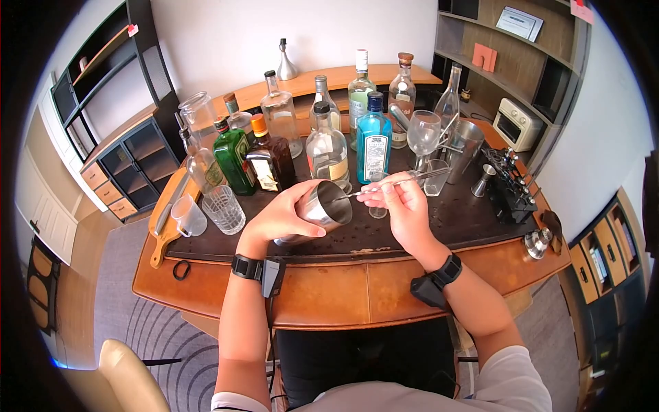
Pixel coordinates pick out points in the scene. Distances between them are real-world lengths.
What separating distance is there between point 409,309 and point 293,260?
0.826 feet

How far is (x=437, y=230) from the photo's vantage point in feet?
1.49

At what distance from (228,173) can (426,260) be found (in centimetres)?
47.5

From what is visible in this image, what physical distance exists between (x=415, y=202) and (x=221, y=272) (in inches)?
16.68

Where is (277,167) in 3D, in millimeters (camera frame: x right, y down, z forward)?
(-140, -86, 476)

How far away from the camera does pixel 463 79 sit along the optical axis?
4.503 ft

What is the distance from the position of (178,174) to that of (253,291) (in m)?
0.55

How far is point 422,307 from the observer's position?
1.124 ft

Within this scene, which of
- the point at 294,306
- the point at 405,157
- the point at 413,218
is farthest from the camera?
the point at 405,157

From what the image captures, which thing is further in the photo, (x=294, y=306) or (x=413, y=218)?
(x=294, y=306)

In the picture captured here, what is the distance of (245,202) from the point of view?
1.778 ft

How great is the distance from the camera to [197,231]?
0.47 m

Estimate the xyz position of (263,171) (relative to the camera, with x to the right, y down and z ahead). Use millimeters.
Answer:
(-178, -80, 479)

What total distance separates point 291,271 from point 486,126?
947 mm

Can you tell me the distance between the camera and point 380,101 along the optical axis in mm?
389

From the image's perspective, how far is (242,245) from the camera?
321mm

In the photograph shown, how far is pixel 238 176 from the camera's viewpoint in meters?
0.49

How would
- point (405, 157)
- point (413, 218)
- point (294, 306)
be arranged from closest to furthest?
point (413, 218), point (294, 306), point (405, 157)

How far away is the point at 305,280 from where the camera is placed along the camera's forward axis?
1.293ft

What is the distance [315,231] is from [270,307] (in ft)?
0.53

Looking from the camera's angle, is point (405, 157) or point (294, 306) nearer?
point (294, 306)

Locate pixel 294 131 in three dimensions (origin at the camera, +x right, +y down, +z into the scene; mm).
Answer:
(-123, -211, 573)
